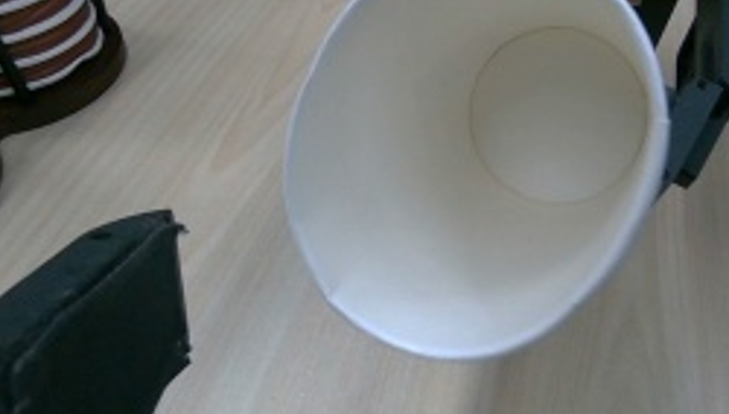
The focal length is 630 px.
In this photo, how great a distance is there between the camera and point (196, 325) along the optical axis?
247 mm

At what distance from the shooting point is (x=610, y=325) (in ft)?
0.78

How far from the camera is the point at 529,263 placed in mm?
151

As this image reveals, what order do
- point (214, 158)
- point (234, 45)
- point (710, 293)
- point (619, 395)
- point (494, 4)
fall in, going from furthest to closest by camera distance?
point (234, 45), point (214, 158), point (710, 293), point (619, 395), point (494, 4)

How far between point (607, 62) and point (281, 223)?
0.16 m

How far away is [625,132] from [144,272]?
0.417 ft

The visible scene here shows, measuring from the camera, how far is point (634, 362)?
227 mm

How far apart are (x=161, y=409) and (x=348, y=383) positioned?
2.52 inches

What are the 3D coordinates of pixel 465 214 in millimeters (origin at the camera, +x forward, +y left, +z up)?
(165, -27, -2)

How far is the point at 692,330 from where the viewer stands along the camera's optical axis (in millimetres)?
234

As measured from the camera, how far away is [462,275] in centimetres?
14.9

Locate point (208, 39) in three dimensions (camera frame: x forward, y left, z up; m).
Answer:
(0.374, 0.090, 0.098)

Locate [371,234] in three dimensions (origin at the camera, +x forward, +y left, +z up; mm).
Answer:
(149, -2, -6)

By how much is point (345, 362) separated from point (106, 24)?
0.24m

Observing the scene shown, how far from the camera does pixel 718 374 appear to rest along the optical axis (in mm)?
221

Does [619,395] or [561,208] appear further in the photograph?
[619,395]

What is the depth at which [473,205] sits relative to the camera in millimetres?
168

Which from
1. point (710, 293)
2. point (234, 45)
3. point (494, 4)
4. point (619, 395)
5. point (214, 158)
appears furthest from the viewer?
point (234, 45)

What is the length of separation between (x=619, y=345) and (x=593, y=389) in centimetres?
2.2

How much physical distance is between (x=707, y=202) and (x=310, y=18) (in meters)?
0.25

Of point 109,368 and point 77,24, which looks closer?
point 109,368

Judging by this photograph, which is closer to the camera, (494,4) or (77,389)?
(77,389)

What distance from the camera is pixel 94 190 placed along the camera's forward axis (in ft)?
0.97
